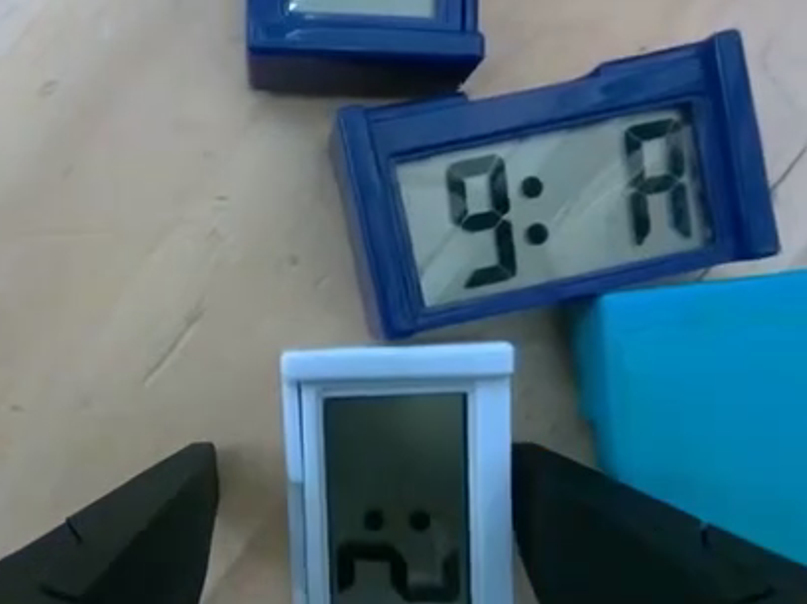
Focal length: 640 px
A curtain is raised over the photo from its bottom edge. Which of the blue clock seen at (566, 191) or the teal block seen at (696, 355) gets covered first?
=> The teal block
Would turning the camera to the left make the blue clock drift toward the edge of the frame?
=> Yes
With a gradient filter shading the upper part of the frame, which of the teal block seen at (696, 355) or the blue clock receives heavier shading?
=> The blue clock
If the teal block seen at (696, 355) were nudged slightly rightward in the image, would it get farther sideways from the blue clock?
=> Yes
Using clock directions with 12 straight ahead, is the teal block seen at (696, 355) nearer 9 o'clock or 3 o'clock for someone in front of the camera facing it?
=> 9 o'clock
